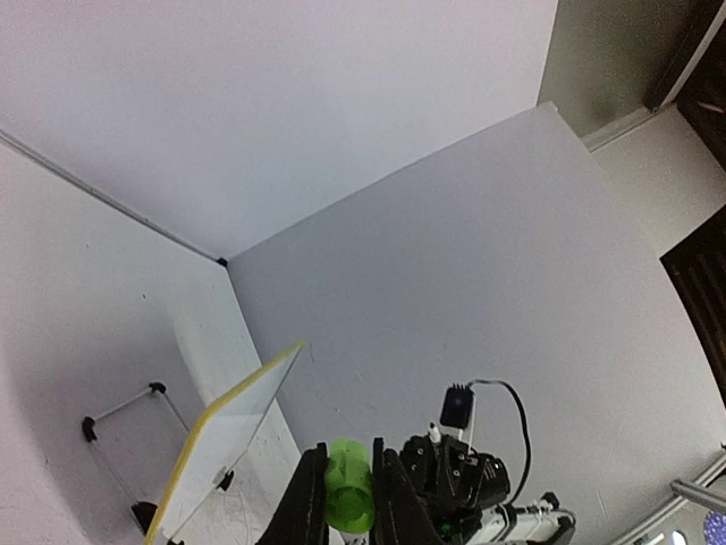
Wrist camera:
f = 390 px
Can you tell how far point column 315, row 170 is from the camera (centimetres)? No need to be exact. About 79 centimetres.
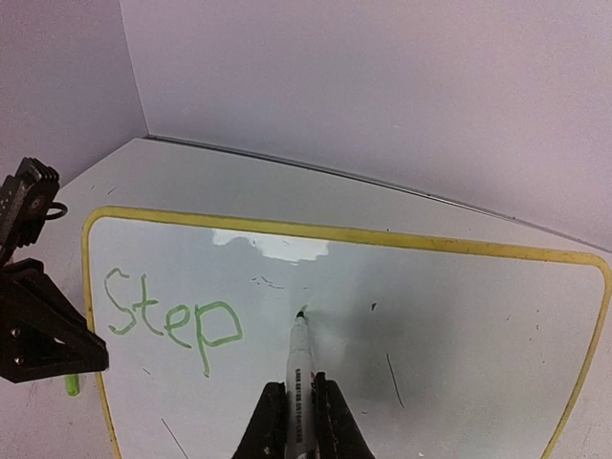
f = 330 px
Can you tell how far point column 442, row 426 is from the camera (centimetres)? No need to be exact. About 14 centimetres.
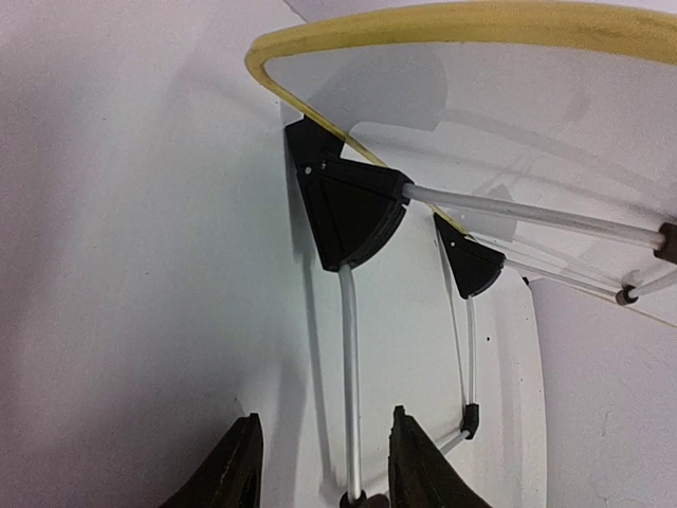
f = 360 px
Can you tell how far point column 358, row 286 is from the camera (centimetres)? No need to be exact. About 17 centimetres.
